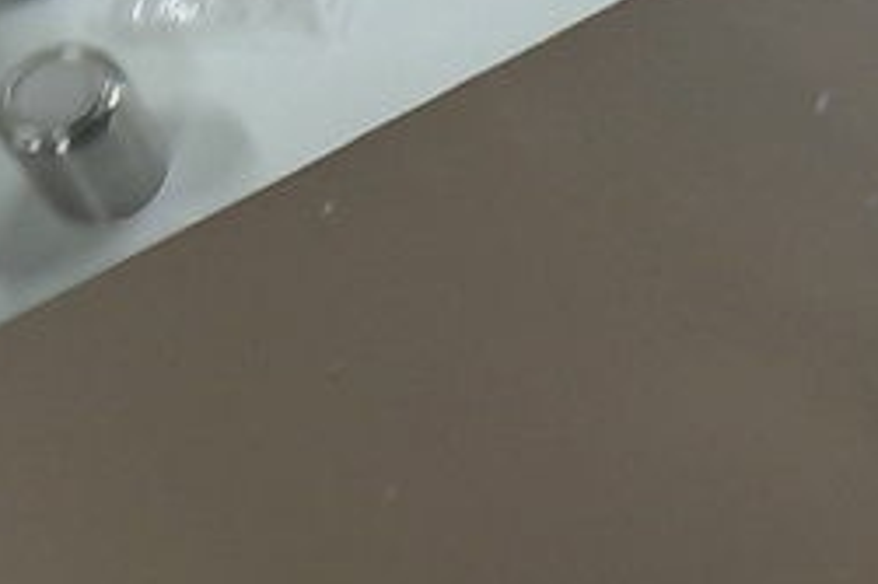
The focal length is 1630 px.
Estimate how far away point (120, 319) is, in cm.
52.4
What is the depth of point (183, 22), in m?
0.722
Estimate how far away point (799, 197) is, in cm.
50.2
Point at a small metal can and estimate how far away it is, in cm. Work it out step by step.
Location: (78, 127)
Edge pixels: (29, 56), (133, 214)
Span in the image = sqrt((133 - 29)**2 + (214 - 56)**2) = 189 px
Actual span ~ 7.7 cm
Depth = focal length * actual span / span in the image = 1630 * 7.7 / 189 = 66.4 cm
